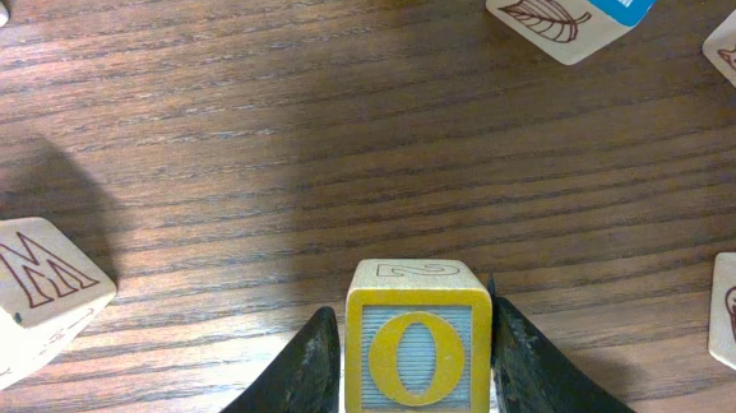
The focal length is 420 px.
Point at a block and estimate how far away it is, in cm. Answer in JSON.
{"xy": [417, 301], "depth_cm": 8.4}
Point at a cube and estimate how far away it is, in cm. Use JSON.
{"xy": [570, 4], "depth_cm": 8.8}
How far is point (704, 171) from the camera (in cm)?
11.5
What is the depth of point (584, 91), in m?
0.114
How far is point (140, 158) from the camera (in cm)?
11.1
